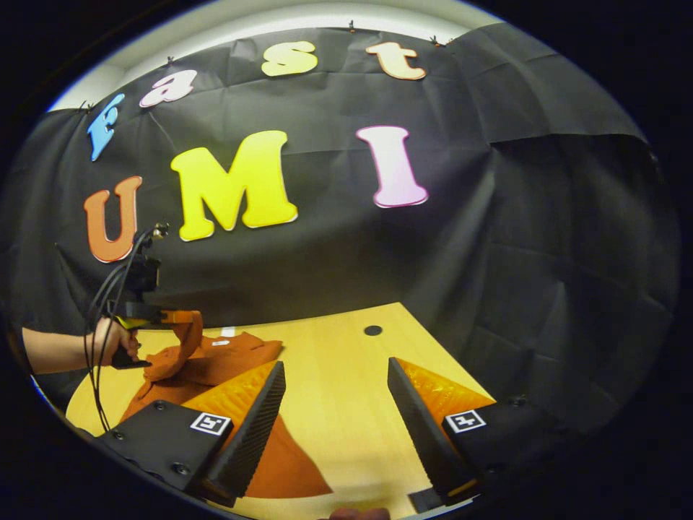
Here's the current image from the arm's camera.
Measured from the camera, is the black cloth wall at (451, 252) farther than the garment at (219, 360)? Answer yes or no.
Yes.
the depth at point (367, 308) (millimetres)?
About 778 millimetres.
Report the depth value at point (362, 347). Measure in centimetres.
About 56.5 centimetres.
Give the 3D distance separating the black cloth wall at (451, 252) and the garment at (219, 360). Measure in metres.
About 0.806 metres.
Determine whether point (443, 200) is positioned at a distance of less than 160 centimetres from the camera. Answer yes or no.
Yes.
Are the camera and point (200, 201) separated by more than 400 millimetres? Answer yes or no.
Yes.
